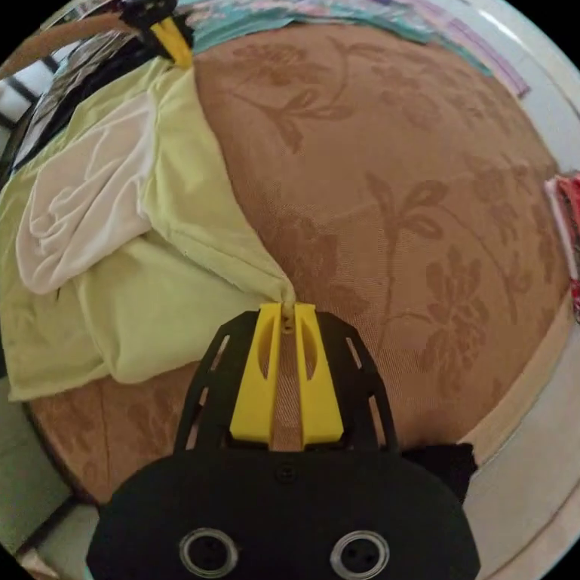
Input: Give the 3D distance separating pixel (x=402, y=345) and pixel (x=433, y=237).
Output: 174 millimetres
Input: Tell me the distance from the camera to pixel (x=433, y=237).
Output: 285 millimetres
Input: Pixel (x=281, y=164) to pixel (x=326, y=307), how far?
Output: 208 millimetres
Input: what depth is pixel (x=404, y=266) at
Output: 278 millimetres
Input: Distance from camera: which is greater, pixel (x=119, y=428) or pixel (x=467, y=288)?
Output: Pixel (x=467, y=288)
Input: distance camera pixel (x=281, y=164)
Output: 274 millimetres
